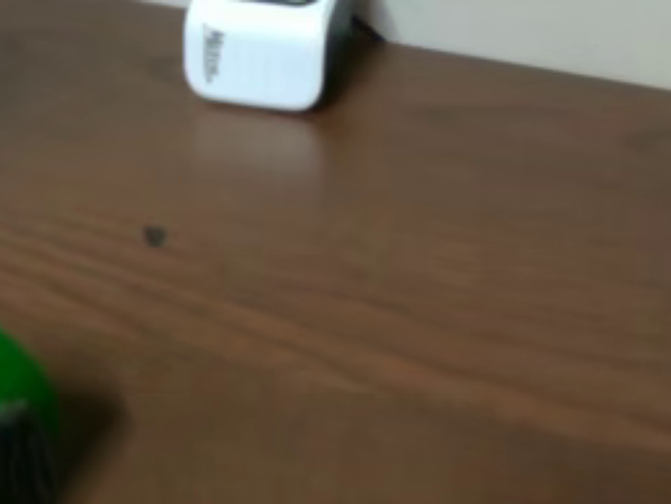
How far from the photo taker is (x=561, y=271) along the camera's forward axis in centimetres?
39.4

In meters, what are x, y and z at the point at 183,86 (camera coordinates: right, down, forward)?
(-0.095, -0.108, 0.551)

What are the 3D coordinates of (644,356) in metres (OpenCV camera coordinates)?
(0.132, 0.045, 0.347)

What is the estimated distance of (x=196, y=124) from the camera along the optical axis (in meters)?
0.51

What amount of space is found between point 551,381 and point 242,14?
288 mm

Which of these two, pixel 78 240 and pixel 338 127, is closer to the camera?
pixel 78 240

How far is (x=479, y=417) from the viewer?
322 mm

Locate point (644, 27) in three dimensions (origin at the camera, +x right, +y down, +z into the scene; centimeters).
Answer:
(21.1, -15.4, 53.8)

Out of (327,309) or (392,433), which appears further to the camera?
(327,309)

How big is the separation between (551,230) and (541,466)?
0.502ft

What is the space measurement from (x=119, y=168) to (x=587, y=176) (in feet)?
0.85

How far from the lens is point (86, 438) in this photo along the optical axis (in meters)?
0.32

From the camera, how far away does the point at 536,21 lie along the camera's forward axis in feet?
1.85

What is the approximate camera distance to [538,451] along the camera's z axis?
0.31 m

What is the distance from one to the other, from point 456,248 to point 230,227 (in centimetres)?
11.2

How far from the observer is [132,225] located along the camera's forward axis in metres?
0.43

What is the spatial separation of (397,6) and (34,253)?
0.32m

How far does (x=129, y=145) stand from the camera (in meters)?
0.49

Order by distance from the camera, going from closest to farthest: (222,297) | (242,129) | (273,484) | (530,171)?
(273,484)
(222,297)
(530,171)
(242,129)

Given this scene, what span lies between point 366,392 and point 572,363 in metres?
0.09

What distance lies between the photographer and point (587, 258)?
0.40 m

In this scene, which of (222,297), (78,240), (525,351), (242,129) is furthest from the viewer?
(242,129)
